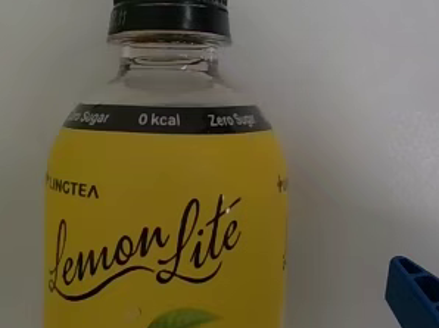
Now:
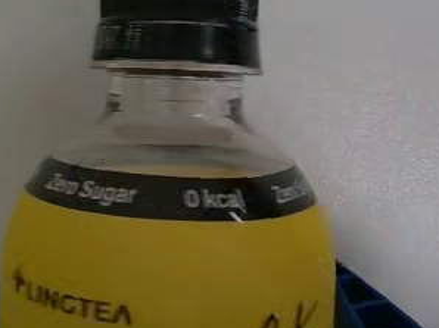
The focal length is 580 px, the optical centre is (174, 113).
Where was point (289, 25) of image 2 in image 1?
[313, 20]
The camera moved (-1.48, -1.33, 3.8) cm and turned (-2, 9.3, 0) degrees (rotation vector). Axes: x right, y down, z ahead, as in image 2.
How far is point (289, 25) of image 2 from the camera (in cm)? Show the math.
Same point in image 1: (313, 20)
Lens distortion: small
Without the rotation = (313, 20) rotated by (2, -9.3, 0) degrees = (217, 2)
Disparity in x = 217 - 289 = -72 px
Pixels from centre = 217 - 174 = 43 px
Depth = (focal length * move right - pixels from centre * move ahead) / disparity = (580 * (-1.48) - 43 * 3.8) / (-72) = (-858.4 - 163.4) / (-72) = -1021.8 / (-72) = 14.2 cm
